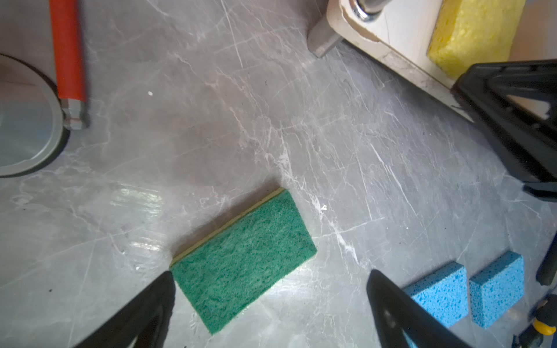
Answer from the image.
[request] How far is point (351, 72) away from the green sponge at (243, 259) (cm)? Round it.
[reply] 21 cm
[request] If I'm looking through this camera, how far away is point (191, 174) (cm)? Round it.
[reply] Maybe 17 cm.
[request] distance from camera to the green sponge at (243, 259) (cm)? Round it.
[reply] Somewhere near 17 cm.
[request] Which sits further from the lens, point (351, 72) or point (198, 266)?
[reply] That's point (351, 72).
[request] Nearer to camera: point (486, 186), or point (61, 276)?
[reply] Point (61, 276) is closer to the camera.
[request] Compute the depth of point (381, 181) in camera coordinates. Give it in cm. Round it.
[reply] I'd say 24 cm.
[request] What's the distance between point (191, 174) and point (433, 274) (cm)? Round it.
[reply] Around 35 cm, point to point.
[request] Distance from point (61, 276) to point (198, 266) (cm)? Round it.
[reply] 10 cm or so.
